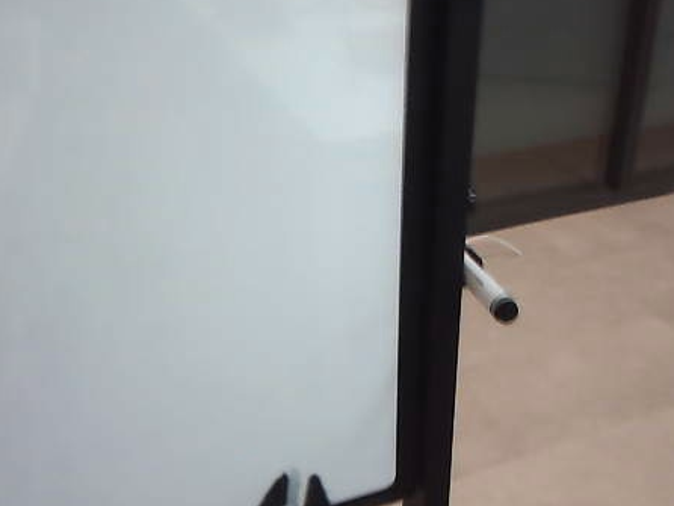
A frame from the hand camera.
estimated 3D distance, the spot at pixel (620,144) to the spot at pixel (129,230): 219cm.
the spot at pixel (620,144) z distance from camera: 224cm.
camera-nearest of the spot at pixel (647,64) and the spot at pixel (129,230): The spot at pixel (129,230).
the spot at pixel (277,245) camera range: 38cm.
